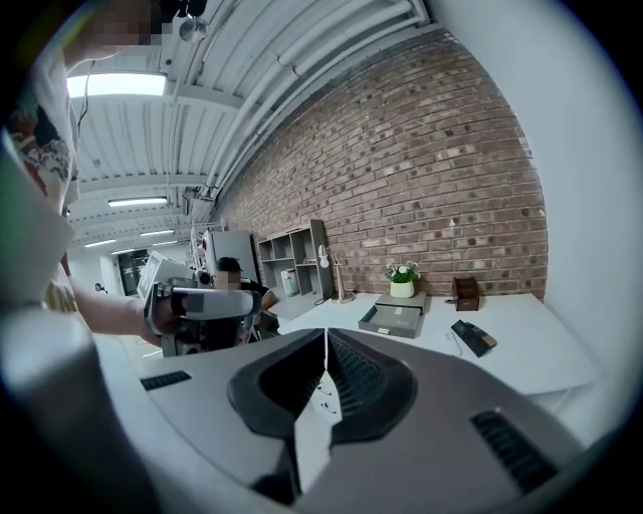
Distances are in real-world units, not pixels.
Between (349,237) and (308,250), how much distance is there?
0.379 metres

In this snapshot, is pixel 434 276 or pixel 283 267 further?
pixel 283 267

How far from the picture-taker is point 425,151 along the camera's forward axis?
64.8 cm

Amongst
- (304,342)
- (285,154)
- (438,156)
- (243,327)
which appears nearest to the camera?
(304,342)

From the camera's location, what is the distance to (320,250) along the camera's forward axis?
32.81 inches

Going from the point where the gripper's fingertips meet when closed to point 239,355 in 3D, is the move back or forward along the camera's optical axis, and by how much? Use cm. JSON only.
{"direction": "back", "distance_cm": 4.5}

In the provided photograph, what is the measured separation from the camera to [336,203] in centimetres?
108.5

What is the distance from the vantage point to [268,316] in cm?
110.8

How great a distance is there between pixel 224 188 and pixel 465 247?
12.479 feet

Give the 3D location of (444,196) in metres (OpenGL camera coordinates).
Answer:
(0.620, 0.308, -0.643)

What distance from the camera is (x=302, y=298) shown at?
119.9 cm

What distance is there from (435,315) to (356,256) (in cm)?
61.4

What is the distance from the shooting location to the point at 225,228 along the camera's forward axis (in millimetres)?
2941

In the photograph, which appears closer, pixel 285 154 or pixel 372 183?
pixel 372 183

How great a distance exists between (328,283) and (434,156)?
107.6 cm

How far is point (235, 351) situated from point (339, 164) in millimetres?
1195

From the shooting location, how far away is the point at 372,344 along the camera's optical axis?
8.1 centimetres

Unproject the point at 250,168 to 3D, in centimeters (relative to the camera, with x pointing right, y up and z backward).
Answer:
(-107.1, 125.5, -188.1)

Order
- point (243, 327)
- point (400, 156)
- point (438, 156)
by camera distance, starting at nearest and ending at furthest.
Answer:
1. point (243, 327)
2. point (438, 156)
3. point (400, 156)

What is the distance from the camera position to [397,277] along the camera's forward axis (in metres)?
0.736

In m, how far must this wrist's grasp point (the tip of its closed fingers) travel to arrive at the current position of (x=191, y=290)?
0.135

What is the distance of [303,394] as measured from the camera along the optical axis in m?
0.079

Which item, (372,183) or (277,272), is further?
(277,272)

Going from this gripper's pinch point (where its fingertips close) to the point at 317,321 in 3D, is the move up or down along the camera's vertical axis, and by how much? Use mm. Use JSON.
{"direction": "down", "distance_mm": 291}

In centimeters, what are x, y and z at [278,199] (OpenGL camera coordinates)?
(-49.5, 59.9, -152.7)

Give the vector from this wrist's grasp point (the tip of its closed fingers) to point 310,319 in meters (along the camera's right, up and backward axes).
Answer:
(-0.071, -0.294, -0.675)

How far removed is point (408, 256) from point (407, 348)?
87.1 cm
